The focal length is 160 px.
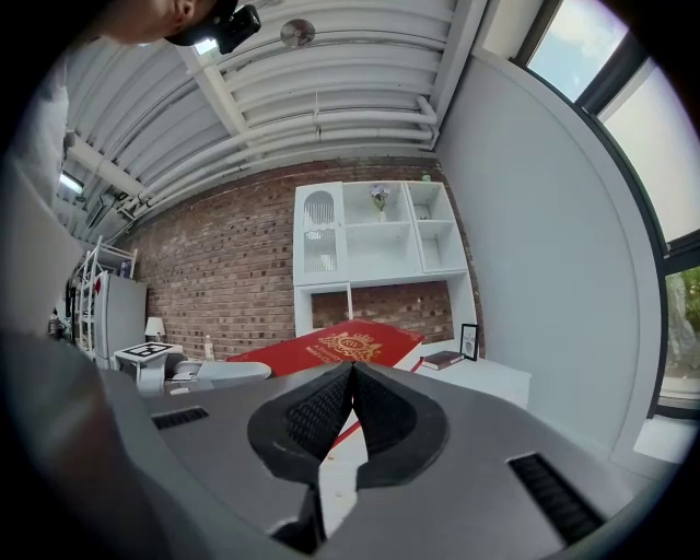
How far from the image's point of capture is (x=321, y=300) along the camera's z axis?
1133 millimetres

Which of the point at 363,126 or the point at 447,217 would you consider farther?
the point at 363,126

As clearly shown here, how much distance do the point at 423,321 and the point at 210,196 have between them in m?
2.399

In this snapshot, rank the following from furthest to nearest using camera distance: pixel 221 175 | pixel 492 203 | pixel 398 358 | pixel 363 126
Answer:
pixel 221 175 → pixel 363 126 → pixel 492 203 → pixel 398 358

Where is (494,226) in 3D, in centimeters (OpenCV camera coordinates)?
(99.8, -37.3, 92.1)

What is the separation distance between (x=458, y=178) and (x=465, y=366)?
1.480 metres

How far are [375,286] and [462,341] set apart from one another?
644mm

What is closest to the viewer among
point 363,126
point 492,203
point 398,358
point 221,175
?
point 398,358

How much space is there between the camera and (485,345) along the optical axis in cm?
107.3

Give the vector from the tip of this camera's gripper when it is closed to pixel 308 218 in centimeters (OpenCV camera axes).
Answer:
(-25.0, -41.4, 80.7)

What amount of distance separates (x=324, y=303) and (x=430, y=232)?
2.848 ft

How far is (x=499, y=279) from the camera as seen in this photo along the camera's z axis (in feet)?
3.077

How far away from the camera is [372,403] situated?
0.081 m

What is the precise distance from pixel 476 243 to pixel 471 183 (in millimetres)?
495

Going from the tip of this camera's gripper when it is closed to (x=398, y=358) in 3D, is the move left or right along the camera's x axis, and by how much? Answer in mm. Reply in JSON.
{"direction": "right", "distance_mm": 69}

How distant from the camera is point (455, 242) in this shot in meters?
0.908

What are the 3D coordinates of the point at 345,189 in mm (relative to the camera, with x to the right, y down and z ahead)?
(-51, -587, 995)

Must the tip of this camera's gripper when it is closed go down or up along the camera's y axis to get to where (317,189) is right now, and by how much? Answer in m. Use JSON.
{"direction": "up", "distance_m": 0.619}

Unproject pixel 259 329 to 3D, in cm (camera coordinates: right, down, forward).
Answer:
(-69.8, 37.4, 111.4)

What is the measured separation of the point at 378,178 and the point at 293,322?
1.388 meters

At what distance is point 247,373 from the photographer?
0.134 metres

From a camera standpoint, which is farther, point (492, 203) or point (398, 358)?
point (492, 203)

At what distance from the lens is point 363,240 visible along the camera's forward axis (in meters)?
1.098

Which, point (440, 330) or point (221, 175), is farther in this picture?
point (221, 175)

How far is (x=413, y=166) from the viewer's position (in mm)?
1367

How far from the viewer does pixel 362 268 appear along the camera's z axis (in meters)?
1.103

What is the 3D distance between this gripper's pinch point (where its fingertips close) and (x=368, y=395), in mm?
30
